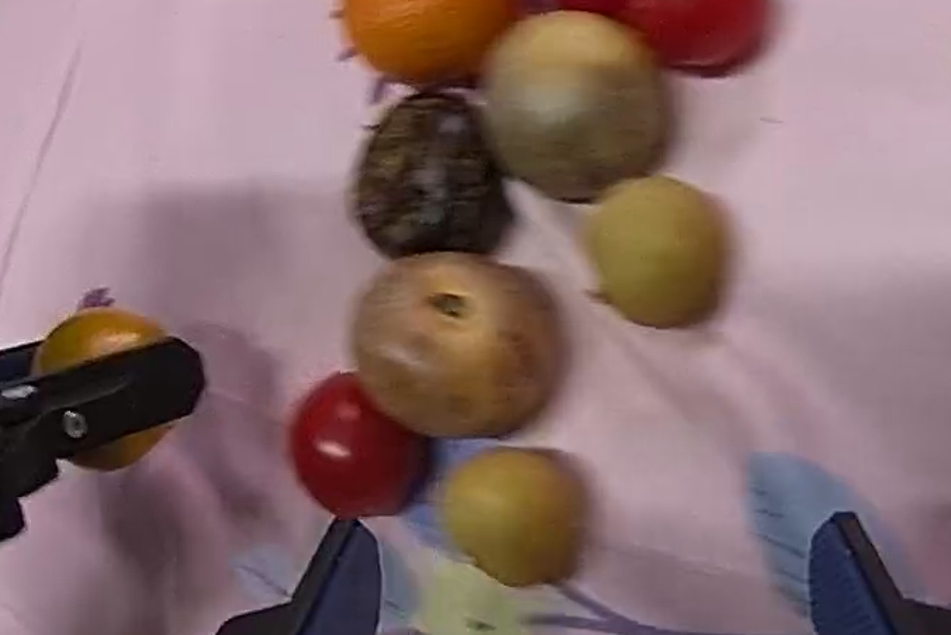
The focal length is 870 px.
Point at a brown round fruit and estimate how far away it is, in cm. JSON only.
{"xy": [457, 342], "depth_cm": 16.5}
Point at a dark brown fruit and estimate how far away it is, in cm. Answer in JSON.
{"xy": [426, 183], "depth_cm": 18.8}
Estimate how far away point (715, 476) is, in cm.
16.6
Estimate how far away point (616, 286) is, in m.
0.167
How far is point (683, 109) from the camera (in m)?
0.190
